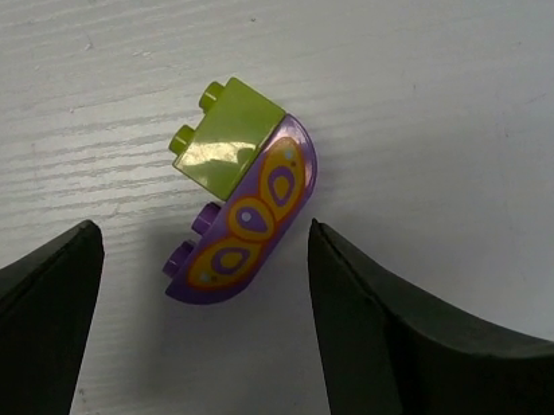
Tell me the distance between point (3, 125) and point (296, 47). (Unit: cm) Round it. Return JSON.
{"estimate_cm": 11}
At which pixel can you see the lime lego, and how far away, in cm? Return JSON.
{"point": [226, 129], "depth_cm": 15}
Range to the purple curved lego? (Unit: cm) Round it. Return JSON.
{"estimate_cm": 15}
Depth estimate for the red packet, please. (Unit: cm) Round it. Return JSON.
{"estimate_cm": null}
